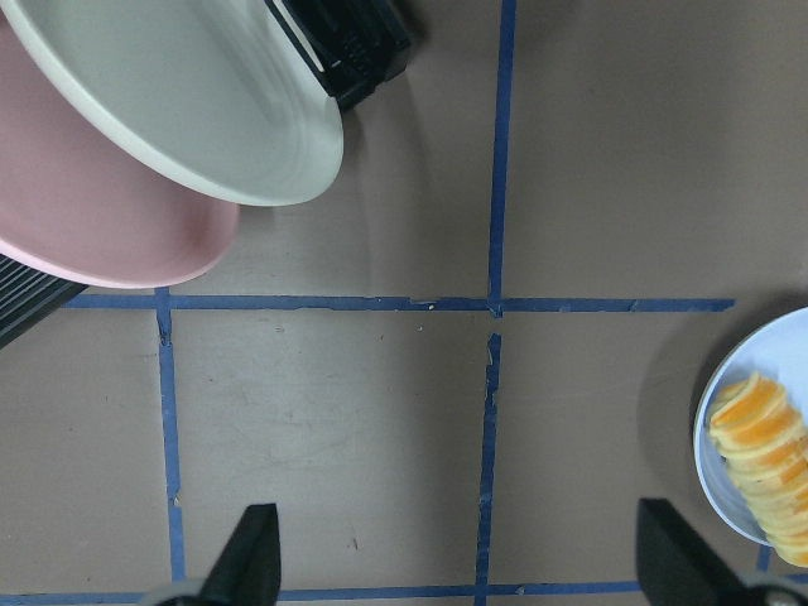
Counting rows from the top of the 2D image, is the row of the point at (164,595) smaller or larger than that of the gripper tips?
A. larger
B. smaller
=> A
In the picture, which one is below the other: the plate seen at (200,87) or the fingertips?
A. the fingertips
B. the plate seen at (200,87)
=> A
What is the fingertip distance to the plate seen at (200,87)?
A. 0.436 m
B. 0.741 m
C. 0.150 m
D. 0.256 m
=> D
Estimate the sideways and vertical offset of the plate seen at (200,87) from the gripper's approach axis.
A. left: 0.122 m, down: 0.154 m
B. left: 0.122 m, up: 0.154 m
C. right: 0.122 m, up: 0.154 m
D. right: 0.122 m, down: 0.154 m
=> B
